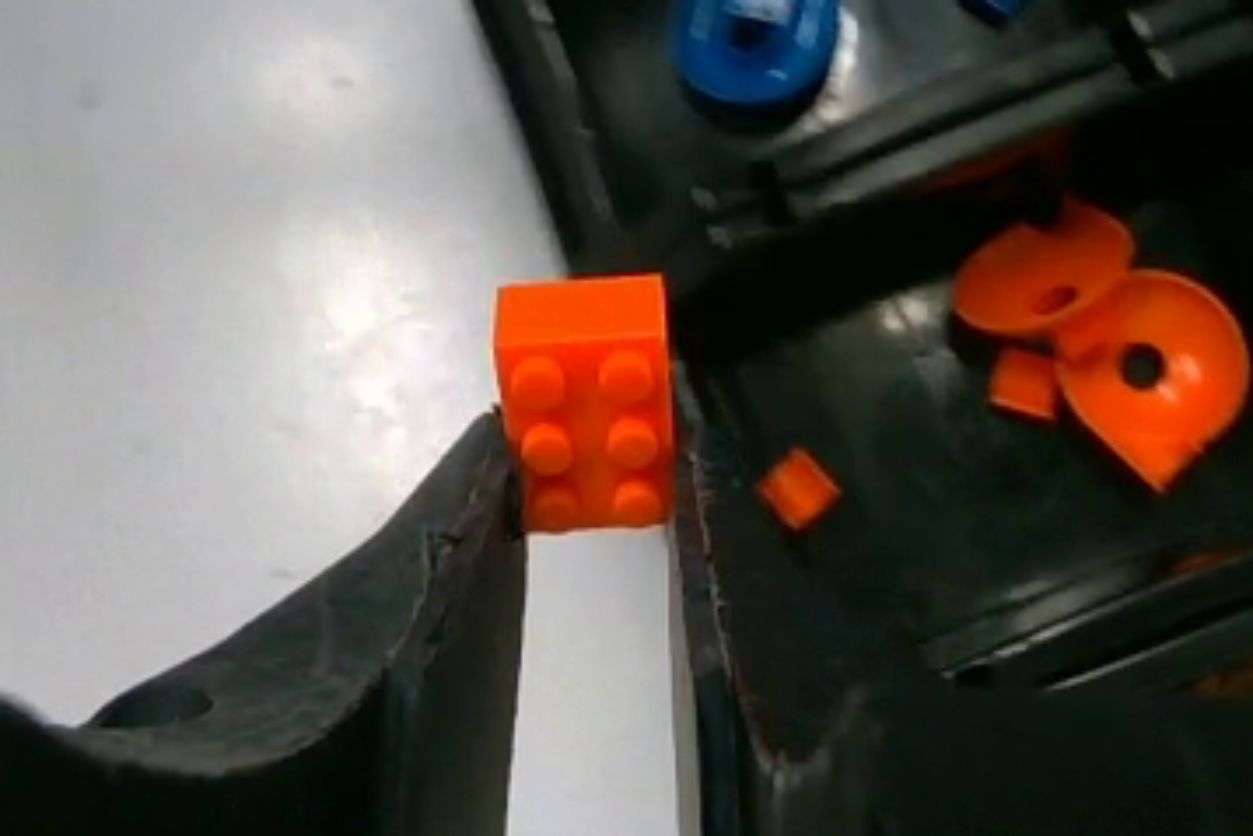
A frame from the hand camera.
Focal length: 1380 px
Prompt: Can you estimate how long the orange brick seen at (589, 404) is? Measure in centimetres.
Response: 2.6

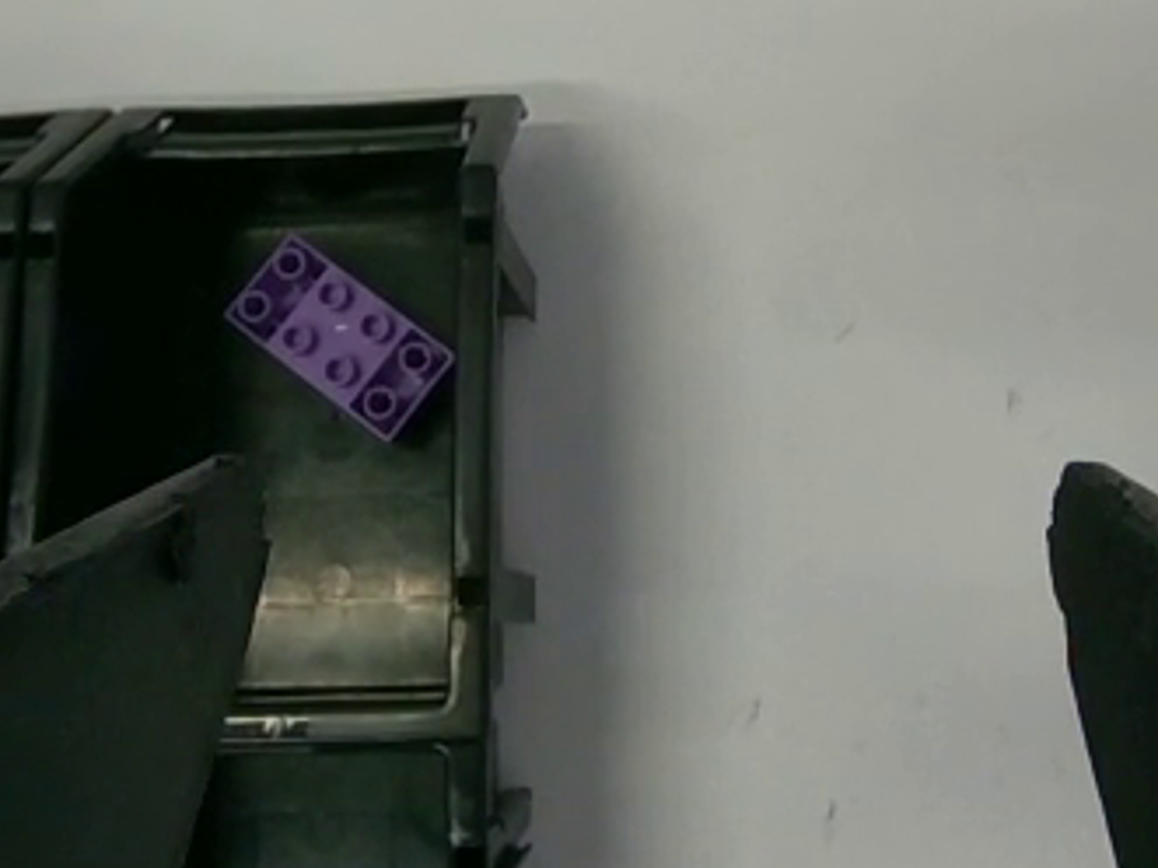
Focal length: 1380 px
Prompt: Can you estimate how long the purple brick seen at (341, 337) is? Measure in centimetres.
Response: 6.3

